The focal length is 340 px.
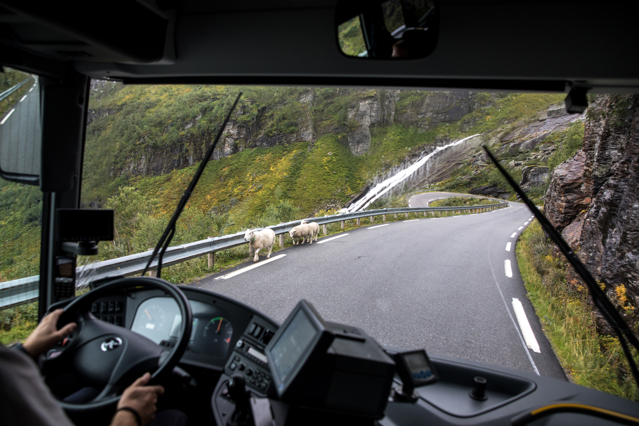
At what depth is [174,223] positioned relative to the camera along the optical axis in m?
2.25

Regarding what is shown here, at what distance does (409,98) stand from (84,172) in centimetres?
275

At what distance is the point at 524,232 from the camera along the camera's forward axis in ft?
46.2

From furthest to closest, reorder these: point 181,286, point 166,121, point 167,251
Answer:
point 167,251, point 166,121, point 181,286

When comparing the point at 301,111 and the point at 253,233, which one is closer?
the point at 301,111

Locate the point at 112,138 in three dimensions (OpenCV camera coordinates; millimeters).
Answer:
(-1671, -603, 2758)

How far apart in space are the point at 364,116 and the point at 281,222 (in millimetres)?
8834

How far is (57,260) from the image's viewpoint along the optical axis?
253cm

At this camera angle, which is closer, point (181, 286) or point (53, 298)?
point (181, 286)

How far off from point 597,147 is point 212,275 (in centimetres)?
674

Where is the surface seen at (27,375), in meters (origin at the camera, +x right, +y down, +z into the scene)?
(-0.89, 0.49, 1.04)

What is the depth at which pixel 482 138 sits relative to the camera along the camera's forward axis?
2.25m

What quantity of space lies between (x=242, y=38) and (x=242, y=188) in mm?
1949

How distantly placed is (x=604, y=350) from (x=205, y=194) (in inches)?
181

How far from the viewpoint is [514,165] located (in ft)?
8.33

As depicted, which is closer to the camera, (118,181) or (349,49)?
(349,49)

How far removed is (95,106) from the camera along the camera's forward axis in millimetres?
2756

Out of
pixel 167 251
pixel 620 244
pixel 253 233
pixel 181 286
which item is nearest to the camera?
pixel 181 286

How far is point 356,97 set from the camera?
10.1 feet

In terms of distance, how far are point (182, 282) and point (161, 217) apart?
3.15m

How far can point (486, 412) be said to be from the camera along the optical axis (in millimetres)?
1866

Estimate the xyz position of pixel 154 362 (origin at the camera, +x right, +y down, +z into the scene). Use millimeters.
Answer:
(-799, 724, 1655)

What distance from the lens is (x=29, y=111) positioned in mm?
2379
